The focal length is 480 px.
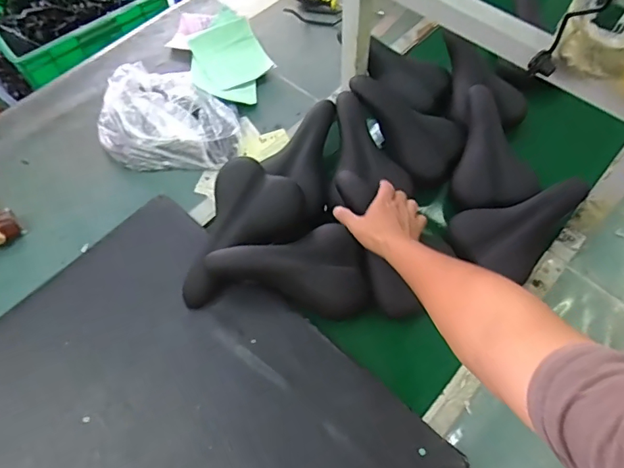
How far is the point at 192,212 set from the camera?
36.71 inches

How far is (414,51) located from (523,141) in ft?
1.06

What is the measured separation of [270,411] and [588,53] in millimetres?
682

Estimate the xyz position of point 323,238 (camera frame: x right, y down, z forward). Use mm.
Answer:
(19, 8, 802)

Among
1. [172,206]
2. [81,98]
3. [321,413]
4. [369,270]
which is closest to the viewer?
[321,413]

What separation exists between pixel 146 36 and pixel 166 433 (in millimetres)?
920

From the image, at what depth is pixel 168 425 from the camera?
0.71 metres

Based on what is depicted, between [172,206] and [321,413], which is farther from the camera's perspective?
[172,206]

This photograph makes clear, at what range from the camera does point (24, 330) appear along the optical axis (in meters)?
0.81

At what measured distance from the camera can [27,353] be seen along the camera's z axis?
786 mm

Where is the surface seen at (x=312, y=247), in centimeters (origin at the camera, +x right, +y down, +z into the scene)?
(0.1, 2.2, 78.8)

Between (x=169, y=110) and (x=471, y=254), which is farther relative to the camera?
(x=169, y=110)

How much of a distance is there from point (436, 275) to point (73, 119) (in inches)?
35.71

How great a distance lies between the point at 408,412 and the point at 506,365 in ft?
1.08

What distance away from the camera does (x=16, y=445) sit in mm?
719

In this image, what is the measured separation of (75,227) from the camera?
2.977 feet

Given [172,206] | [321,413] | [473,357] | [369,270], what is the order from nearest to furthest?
1. [473,357]
2. [321,413]
3. [369,270]
4. [172,206]

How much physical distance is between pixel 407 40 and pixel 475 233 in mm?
575

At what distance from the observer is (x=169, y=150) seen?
95.5 cm

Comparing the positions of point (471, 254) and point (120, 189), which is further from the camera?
point (120, 189)

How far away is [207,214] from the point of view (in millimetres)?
921

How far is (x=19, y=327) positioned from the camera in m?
0.81

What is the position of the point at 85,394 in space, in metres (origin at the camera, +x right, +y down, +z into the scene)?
(-0.344, 0.243, 0.744)
